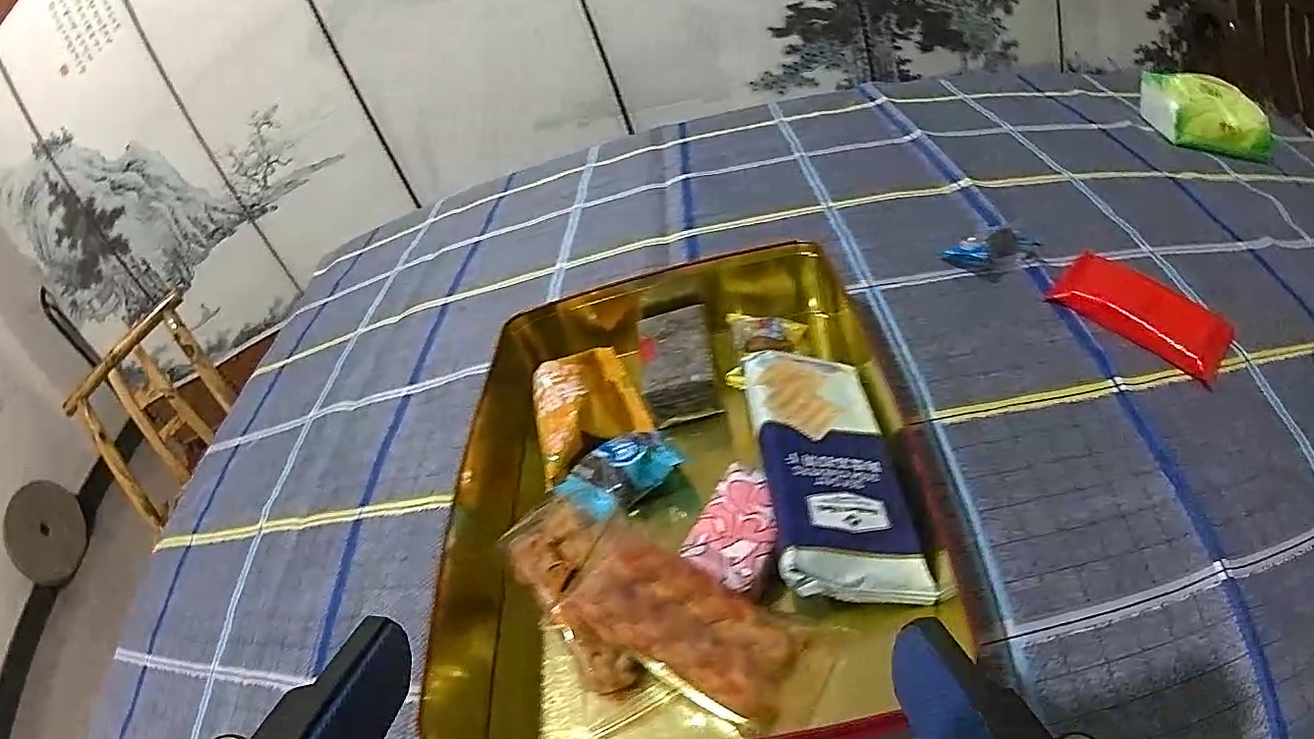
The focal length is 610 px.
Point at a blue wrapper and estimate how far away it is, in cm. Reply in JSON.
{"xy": [631, 464], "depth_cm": 25.8}
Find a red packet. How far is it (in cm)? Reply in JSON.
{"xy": [1106, 291], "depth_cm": 25.4}
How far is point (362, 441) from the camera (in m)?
0.379
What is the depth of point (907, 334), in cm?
29.4
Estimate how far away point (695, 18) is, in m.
0.901
